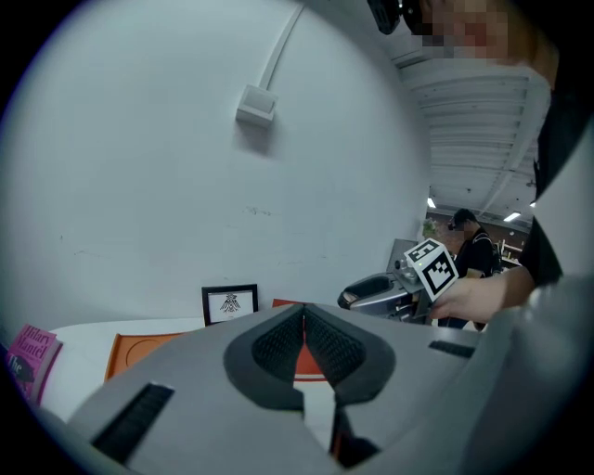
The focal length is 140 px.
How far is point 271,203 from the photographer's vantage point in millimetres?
375

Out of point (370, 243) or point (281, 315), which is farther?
point (370, 243)

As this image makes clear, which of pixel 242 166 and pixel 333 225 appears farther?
pixel 333 225

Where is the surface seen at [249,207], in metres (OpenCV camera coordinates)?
(-0.127, -0.076, 0.345)

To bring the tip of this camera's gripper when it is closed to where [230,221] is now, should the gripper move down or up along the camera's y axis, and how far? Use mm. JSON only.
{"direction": "up", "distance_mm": 93}

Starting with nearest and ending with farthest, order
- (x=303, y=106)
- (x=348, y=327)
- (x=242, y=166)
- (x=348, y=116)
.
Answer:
1. (x=348, y=327)
2. (x=242, y=166)
3. (x=303, y=106)
4. (x=348, y=116)

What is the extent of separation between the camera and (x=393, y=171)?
69.8 centimetres

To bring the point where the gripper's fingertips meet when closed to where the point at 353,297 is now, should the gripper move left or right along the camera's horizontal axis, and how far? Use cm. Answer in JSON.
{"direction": "right", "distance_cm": 9.0}

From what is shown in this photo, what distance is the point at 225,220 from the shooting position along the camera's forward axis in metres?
0.322

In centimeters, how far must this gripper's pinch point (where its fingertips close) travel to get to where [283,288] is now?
37.5

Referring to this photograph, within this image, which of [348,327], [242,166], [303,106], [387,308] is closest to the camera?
[348,327]

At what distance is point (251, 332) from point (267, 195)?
34.8 cm

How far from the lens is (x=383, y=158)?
620 millimetres

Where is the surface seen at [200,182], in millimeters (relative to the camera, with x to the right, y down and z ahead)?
(-225, -125, 270)

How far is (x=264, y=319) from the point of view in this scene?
77 mm

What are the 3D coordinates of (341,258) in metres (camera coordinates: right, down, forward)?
(0.181, 0.092, 0.586)

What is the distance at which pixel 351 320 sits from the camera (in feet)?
0.241

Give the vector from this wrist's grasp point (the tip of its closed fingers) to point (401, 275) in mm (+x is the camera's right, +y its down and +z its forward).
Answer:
(181, 17, 111)

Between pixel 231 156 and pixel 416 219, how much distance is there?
1.543 m

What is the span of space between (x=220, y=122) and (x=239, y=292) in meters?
0.444

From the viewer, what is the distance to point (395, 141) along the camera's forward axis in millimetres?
667

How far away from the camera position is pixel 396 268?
23.5 centimetres

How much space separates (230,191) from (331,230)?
0.366 metres

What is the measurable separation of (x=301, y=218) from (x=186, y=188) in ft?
1.049

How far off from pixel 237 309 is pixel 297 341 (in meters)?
0.339

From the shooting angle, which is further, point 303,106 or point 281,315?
point 303,106

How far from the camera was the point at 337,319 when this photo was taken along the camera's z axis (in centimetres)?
7.8
